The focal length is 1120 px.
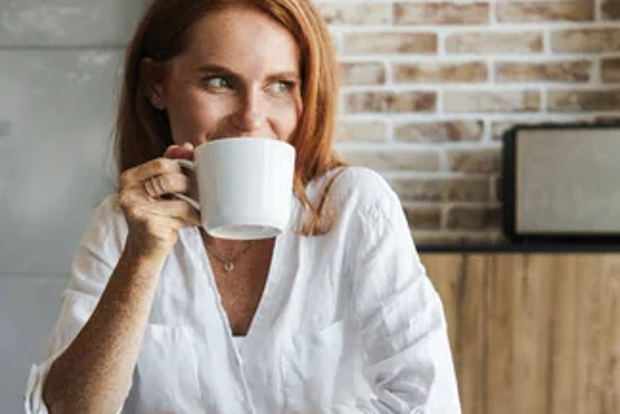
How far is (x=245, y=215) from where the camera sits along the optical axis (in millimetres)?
1060

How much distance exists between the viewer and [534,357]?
2484mm

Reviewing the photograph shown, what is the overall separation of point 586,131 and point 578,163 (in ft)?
0.25

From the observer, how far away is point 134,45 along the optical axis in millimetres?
1640

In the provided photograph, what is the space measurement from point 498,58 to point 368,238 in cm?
137

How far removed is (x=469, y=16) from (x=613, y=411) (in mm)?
1020

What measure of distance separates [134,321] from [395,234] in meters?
0.44

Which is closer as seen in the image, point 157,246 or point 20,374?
point 157,246

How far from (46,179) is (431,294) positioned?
1.59 meters

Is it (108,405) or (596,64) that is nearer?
(108,405)

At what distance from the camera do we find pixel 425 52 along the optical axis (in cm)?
281

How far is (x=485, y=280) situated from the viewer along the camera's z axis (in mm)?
2488

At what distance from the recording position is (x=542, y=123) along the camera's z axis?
2.67m

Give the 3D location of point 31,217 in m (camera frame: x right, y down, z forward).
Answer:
(-0.71, 0.03, 2.83)

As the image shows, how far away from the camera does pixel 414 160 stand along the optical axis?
9.22 ft

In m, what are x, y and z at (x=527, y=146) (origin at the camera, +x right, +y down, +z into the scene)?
(0.50, -0.14, 2.58)

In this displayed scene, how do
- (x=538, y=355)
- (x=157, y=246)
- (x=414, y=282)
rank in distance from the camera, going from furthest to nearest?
1. (x=538, y=355)
2. (x=414, y=282)
3. (x=157, y=246)

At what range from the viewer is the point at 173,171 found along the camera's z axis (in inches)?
46.6

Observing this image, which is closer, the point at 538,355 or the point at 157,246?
the point at 157,246

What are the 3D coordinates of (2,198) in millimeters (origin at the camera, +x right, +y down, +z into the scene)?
(-787, -22, 2835)

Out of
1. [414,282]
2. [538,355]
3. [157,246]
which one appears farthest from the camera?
[538,355]

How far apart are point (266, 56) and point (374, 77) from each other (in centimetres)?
132

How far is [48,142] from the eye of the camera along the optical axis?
2.84m
